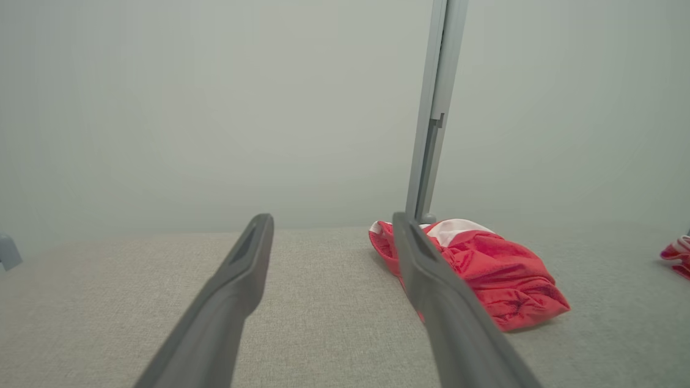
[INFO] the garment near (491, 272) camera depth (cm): 29.2
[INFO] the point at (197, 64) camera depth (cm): 56.3
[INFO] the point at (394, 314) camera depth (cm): 29.0
